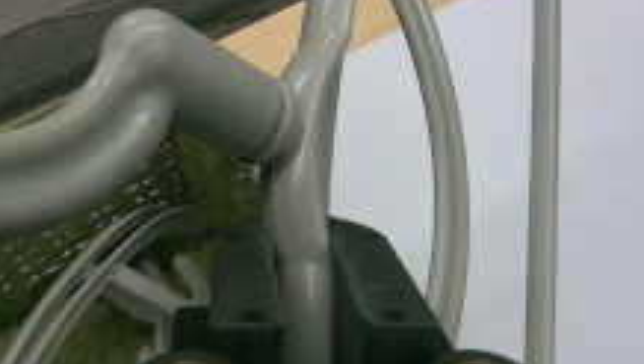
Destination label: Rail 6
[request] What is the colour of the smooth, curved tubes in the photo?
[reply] Grey
[request] How much more remote from the camera is the spot at pixel [589, 36] than the spot at pixel [261, 267]? [inches] Return JSON.
[reply] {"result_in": 16.2}
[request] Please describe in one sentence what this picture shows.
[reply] The picture shows a close view of a gripper beside smooth, curved tubular parts, with a pale surface on the right and a strip of light wood behind.
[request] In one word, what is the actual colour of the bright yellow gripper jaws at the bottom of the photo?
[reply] Black
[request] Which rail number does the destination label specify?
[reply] The destination label specifies rail 6.
